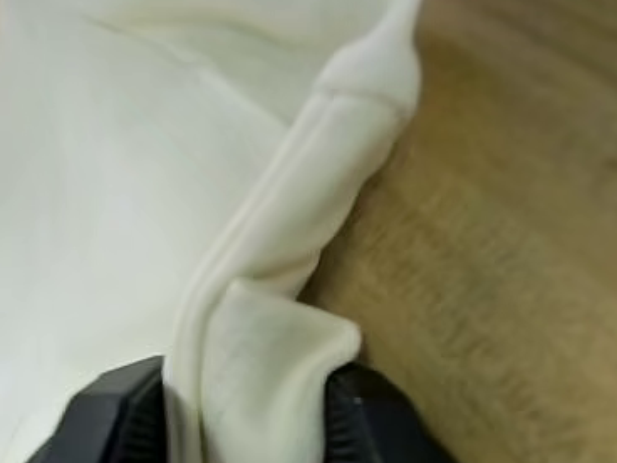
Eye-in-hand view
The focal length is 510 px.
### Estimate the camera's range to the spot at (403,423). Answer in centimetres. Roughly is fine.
~7 centimetres

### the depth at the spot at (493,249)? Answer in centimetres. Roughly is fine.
~9 centimetres

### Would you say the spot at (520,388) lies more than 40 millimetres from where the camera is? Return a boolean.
True

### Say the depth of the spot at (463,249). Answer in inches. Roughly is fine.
~3 inches

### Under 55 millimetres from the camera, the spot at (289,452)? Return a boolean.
False

